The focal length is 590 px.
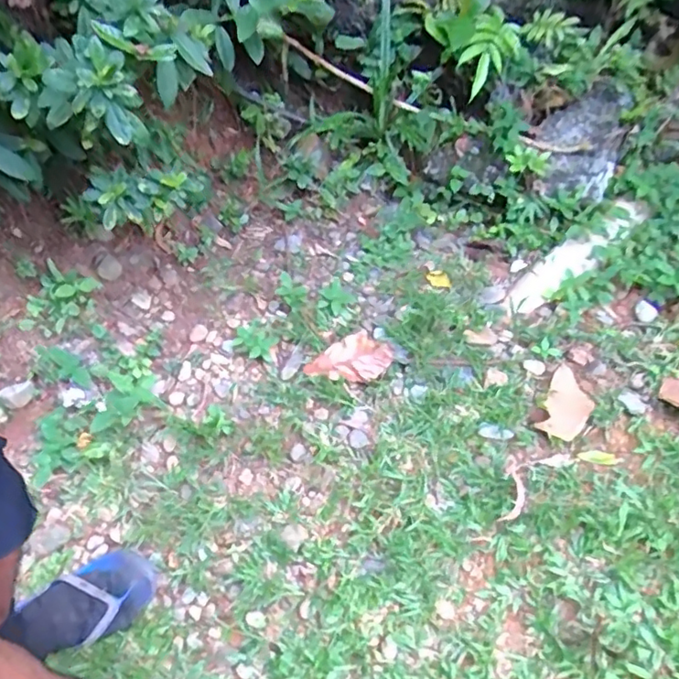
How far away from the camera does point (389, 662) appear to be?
835mm

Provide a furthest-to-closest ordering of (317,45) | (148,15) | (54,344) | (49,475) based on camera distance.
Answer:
(317,45)
(54,344)
(49,475)
(148,15)

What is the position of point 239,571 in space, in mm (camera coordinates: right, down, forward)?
(-154, 356, 911)

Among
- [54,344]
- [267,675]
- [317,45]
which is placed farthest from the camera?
[317,45]

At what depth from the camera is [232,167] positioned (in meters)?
1.365

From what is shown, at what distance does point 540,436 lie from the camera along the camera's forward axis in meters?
0.955

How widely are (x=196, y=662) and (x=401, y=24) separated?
1.264m

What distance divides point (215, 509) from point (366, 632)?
0.976 ft

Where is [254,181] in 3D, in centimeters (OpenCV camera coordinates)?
(-19.0, -35.5, 133.2)

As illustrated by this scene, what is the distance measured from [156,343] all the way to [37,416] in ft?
0.782

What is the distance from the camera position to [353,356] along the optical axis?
104.4 centimetres

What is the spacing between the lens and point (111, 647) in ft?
2.876

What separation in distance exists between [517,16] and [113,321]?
1072 millimetres

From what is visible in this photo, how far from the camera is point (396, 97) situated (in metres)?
1.322

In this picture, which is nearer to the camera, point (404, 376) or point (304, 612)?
point (304, 612)

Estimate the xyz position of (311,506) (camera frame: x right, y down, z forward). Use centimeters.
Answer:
(-4.5, 26.6, 94.6)

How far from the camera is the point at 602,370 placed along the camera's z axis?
1022 millimetres

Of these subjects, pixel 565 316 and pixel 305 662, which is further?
pixel 565 316

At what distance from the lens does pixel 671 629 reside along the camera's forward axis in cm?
79.5

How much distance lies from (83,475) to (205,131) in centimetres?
85.8

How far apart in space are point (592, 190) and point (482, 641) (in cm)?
82.8

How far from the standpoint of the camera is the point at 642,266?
109.8cm

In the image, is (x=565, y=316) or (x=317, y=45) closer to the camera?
(x=565, y=316)
